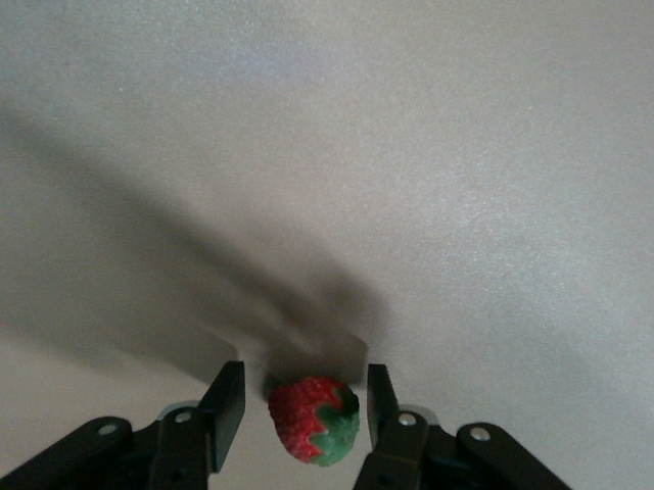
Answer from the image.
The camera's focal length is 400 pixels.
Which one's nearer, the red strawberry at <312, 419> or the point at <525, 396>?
The red strawberry at <312, 419>
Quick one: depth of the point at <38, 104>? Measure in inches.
5 in
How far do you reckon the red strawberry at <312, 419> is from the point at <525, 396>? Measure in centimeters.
9 cm
